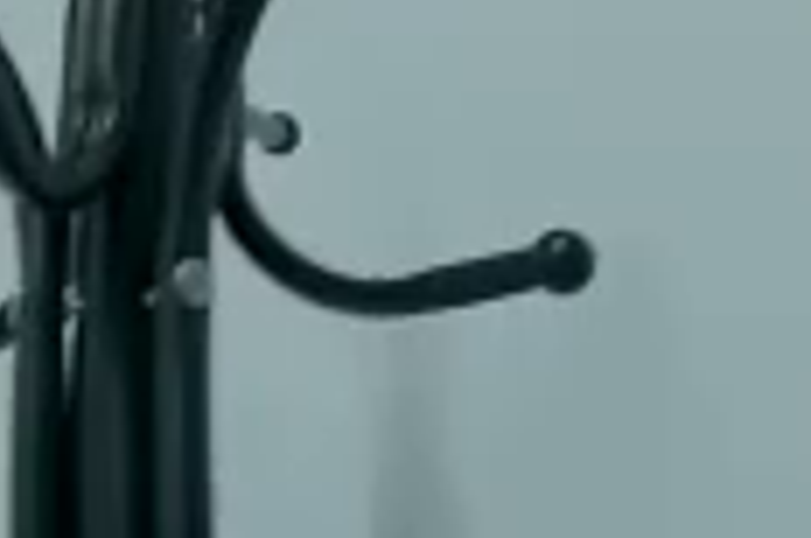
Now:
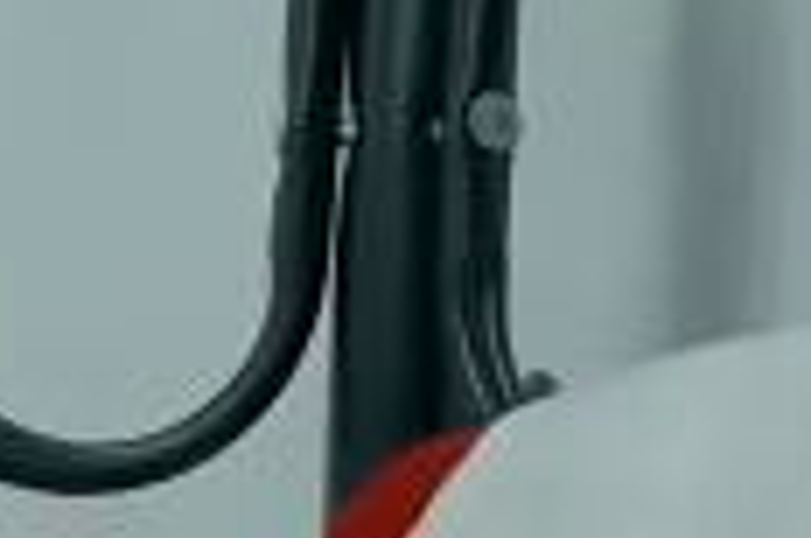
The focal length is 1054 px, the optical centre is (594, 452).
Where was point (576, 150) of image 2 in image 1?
out of view
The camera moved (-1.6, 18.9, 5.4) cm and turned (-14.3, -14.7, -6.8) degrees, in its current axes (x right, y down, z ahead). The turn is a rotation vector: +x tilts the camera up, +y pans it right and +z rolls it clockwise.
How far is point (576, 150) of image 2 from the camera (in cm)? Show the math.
Same point in image 1: out of view, so can't triangulate
Depth by eye ≈ 62.1 cm
